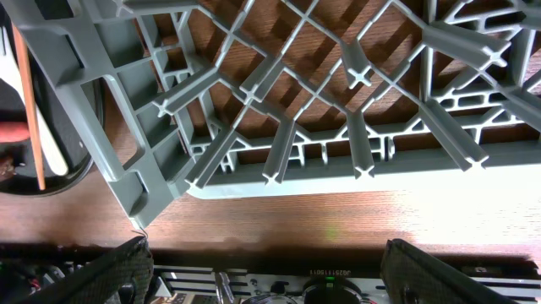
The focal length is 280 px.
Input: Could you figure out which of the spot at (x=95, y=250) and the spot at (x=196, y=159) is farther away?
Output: spot at (x=95, y=250)
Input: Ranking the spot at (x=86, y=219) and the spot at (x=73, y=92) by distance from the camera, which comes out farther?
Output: spot at (x=86, y=219)
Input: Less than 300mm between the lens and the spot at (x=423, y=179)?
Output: Yes.
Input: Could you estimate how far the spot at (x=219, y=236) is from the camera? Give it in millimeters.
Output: 343
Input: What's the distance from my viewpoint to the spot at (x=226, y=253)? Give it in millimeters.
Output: 356
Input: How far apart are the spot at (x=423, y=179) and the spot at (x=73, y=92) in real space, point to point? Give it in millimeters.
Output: 248
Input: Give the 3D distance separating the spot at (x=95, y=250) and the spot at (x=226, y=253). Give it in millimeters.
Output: 214
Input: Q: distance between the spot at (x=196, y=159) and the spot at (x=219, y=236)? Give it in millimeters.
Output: 128
